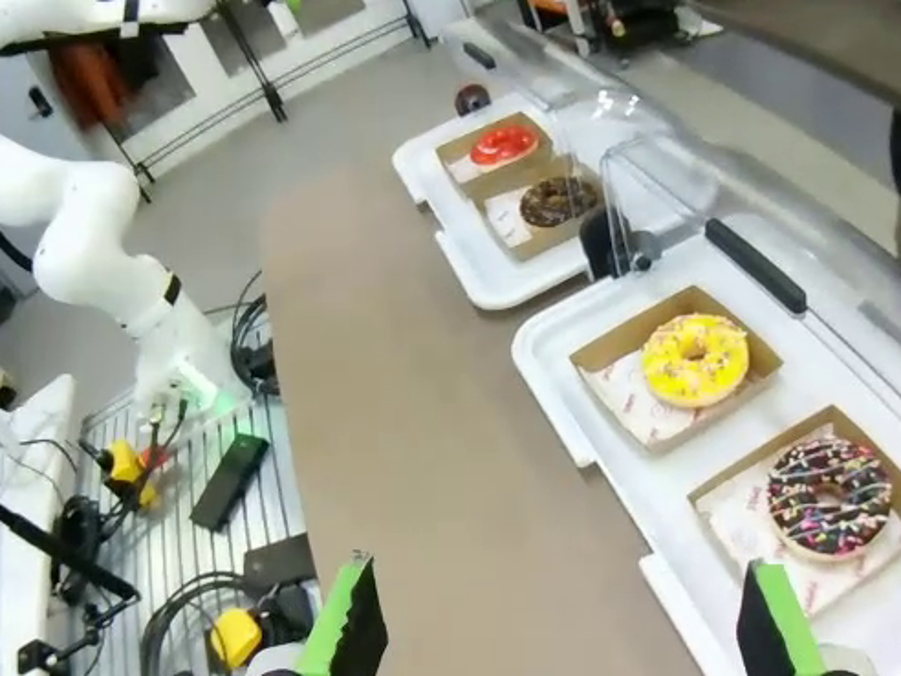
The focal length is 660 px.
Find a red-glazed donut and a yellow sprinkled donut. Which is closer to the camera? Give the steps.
Red-glazed donut: at (508, 143), depth: about 85.7 cm
Yellow sprinkled donut: at (698, 354), depth: about 57.7 cm
Compare the depths: 57.7 < 85.7
Closer to the camera: yellow sprinkled donut
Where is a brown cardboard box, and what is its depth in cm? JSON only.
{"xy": [662, 427], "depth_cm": 55.4}
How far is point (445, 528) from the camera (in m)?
0.559
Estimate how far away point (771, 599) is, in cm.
11.5
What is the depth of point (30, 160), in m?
0.670
